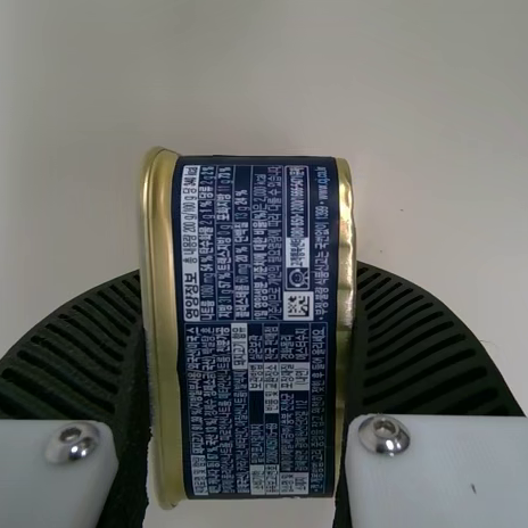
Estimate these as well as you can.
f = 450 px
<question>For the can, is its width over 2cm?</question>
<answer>Yep.</answer>
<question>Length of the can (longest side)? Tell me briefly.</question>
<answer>The real-world length of the can comes to approximately 8.1cm.</answer>
